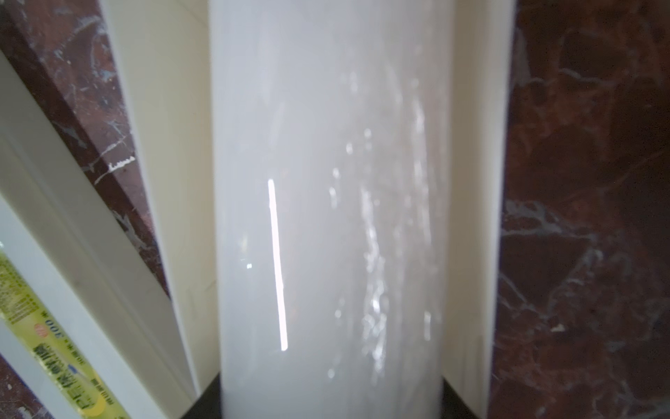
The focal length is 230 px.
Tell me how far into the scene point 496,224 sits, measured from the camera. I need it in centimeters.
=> around 11.6 cm
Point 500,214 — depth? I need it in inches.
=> around 4.5 in
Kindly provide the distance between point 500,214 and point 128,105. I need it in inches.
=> around 7.7 in
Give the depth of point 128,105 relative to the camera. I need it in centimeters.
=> around 12.2 cm
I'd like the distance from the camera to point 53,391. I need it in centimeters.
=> around 13.2 cm
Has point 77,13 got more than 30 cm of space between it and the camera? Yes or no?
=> no
